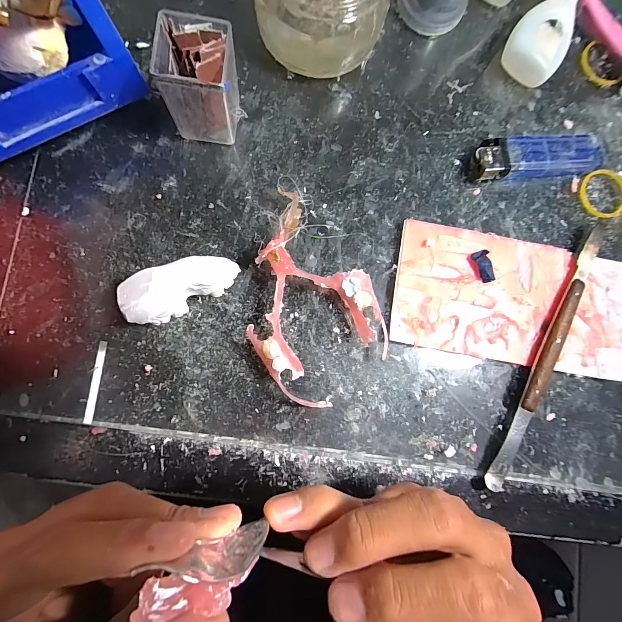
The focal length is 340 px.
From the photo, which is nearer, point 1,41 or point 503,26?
point 1,41

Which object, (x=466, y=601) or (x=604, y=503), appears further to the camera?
(x=604, y=503)

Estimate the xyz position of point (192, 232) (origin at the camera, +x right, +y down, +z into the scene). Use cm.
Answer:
(-7.0, -4.7, 20.1)

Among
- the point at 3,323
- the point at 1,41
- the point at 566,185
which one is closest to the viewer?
the point at 1,41

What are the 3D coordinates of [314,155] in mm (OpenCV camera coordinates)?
(2, -97, 211)

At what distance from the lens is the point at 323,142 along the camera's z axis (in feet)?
0.696

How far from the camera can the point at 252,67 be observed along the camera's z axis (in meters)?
0.214

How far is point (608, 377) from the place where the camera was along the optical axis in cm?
20.3

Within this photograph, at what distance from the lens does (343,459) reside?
0.645 ft

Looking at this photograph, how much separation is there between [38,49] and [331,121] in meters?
0.151

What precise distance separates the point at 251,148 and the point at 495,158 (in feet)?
0.484

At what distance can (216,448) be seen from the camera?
192 mm

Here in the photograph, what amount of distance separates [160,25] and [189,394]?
18.3cm

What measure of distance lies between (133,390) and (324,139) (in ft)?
0.615

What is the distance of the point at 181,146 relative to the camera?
206 millimetres

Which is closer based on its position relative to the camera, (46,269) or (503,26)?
(46,269)

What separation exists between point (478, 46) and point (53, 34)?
25.0 centimetres

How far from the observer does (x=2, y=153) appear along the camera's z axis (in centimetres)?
17.3

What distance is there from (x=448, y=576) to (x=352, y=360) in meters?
0.116

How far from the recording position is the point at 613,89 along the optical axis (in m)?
0.232

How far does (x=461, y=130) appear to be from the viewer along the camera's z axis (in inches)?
8.66

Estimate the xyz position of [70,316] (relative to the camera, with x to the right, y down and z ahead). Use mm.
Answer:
(-136, 3, 192)

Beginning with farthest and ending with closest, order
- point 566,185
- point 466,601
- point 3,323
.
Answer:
1. point 566,185
2. point 3,323
3. point 466,601
